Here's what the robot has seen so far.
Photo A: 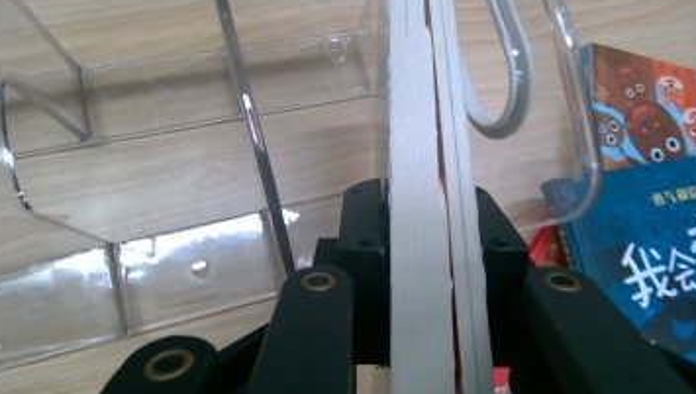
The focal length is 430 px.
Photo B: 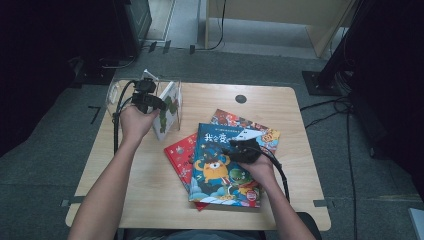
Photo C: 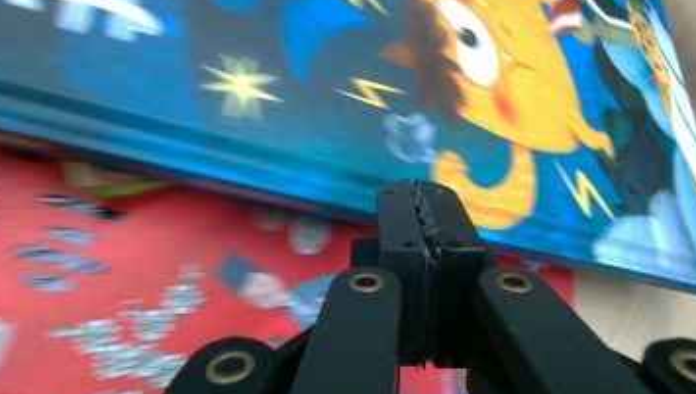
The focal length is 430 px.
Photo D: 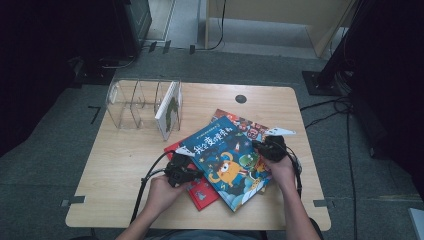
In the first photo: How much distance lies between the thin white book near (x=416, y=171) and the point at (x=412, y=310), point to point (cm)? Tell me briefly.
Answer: Just about 2.7 centimetres.
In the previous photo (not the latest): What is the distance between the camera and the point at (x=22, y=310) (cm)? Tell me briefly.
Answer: I'd say 9.6 centimetres.
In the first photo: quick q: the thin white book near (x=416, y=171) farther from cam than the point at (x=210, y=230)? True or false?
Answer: false
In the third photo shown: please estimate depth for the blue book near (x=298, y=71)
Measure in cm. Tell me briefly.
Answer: 11.7 centimetres, roughly.
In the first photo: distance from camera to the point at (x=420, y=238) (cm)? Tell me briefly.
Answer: It's 7.9 centimetres away.
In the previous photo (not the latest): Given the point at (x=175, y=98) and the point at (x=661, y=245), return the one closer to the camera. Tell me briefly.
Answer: The point at (x=175, y=98).
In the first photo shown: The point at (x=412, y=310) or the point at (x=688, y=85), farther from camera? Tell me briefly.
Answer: It's the point at (x=688, y=85).
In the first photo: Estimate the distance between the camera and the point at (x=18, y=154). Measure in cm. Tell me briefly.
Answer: It's roughly 22.4 centimetres from the lens.
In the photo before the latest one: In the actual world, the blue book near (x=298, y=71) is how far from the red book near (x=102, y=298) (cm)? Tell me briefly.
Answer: Roughly 7.4 centimetres.
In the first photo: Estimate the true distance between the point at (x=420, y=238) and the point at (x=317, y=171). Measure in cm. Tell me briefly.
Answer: ~16.8 centimetres
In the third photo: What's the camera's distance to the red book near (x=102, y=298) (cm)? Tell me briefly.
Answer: Depth: 10.2 centimetres.
